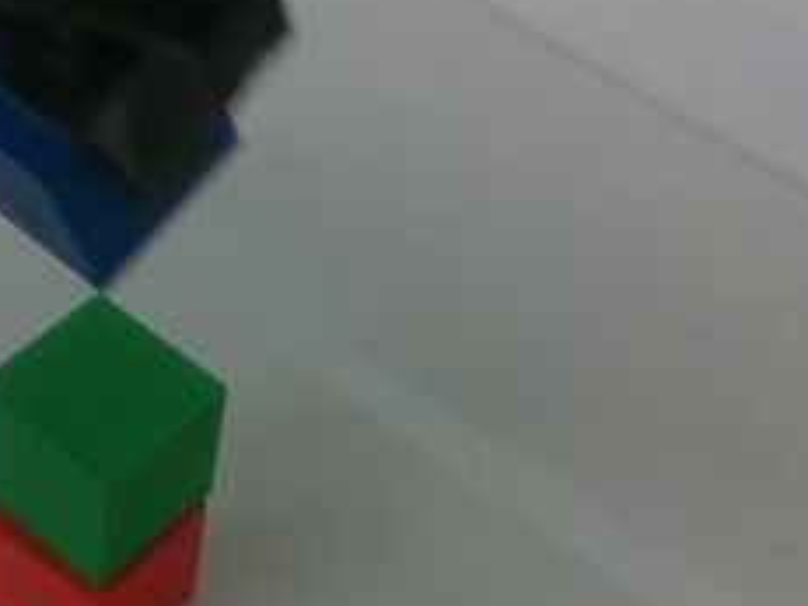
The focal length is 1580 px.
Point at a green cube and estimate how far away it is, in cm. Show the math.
Position in the image: (99, 408)
Endpoints: (22, 523), (171, 346)
Size in pixels = sqrt((171 - 22)^2 + (523 - 346)^2) = 231 px
Actual size ≈ 6.7 cm
Depth = focal length * actual size / size in pixels = 1580 * 6.7 / 231 = 45.8 cm
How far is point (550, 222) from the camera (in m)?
0.618
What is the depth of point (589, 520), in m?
0.543
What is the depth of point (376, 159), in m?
0.630
